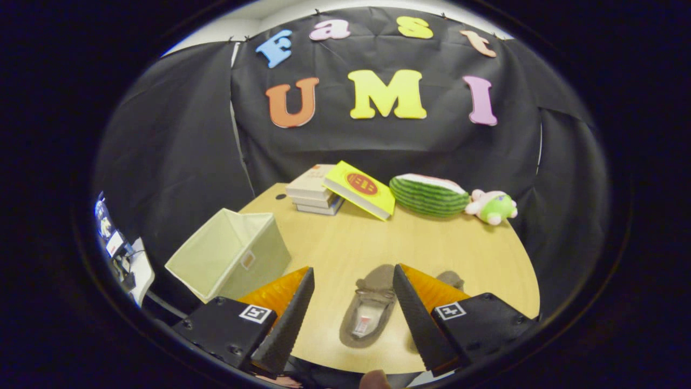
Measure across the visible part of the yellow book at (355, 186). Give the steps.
Physical span ≈ 27.9 cm
Opposite edges: (329, 171), (394, 208)
Span in pixels = √((394 - 329)² + (208 - 171)²) = 75 px
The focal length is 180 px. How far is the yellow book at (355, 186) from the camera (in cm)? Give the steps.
Depth = focal length · physical span / span in pixels = 180 · 27.9 / 75 = 67.0 cm
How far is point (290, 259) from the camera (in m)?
0.462
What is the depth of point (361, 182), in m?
0.666
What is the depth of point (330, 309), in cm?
32.0
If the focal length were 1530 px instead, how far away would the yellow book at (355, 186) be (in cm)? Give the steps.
Depth = focal length · physical span / span in pixels = 1530 · 27.9 / 75 = 569.2 cm
